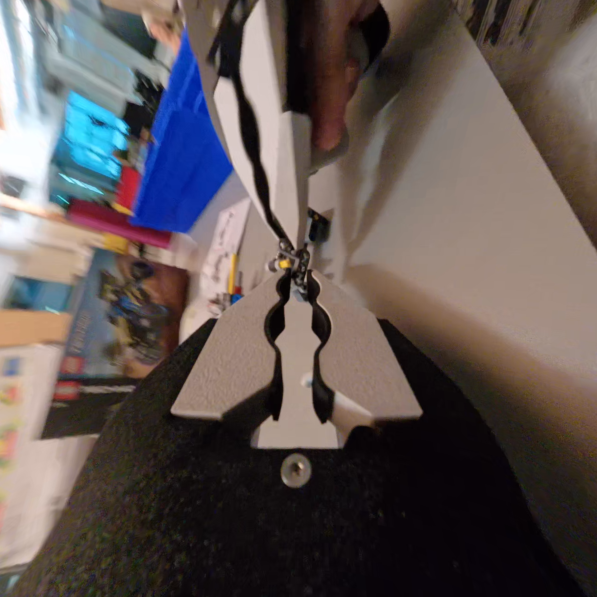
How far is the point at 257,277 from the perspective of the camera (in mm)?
260

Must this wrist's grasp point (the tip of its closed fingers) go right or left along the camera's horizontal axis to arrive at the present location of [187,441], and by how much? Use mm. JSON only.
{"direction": "left", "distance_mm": 26}

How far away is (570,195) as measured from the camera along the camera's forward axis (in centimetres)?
14.5

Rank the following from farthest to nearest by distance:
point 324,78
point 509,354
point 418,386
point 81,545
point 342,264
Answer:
1. point 342,264
2. point 324,78
3. point 509,354
4. point 418,386
5. point 81,545

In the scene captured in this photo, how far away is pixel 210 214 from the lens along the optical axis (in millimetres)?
439

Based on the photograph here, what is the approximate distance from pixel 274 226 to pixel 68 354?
0.343m

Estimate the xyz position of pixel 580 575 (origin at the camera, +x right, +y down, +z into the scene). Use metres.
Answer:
(0.083, 0.081, 0.073)

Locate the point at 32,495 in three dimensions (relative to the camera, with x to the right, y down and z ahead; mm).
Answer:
(-360, 266, 339)

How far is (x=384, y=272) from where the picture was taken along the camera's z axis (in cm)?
14.5

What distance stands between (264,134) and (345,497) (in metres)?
0.140

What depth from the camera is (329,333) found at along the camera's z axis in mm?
90

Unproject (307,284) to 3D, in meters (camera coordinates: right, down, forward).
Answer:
(0.005, -0.008, 0.133)

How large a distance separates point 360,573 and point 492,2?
674mm

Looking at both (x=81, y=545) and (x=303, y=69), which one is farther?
(x=303, y=69)

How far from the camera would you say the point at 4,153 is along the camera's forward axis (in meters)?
4.797

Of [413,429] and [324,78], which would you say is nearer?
[413,429]

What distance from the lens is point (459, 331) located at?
0.110m

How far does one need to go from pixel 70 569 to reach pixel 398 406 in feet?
0.225

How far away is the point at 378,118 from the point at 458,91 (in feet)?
0.172

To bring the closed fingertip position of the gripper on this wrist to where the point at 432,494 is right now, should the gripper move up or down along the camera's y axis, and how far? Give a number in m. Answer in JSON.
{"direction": "down", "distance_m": 0.051}

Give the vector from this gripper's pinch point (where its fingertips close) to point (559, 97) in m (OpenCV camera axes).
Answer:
(0.166, -0.114, 0.007)

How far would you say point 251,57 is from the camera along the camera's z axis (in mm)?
112

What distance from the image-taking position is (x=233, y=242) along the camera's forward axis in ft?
1.053

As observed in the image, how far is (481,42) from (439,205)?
54.1 centimetres

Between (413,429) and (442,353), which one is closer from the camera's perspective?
(413,429)

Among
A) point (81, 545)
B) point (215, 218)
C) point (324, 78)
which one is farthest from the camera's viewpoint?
point (215, 218)

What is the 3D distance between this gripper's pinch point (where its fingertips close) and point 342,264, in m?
0.037
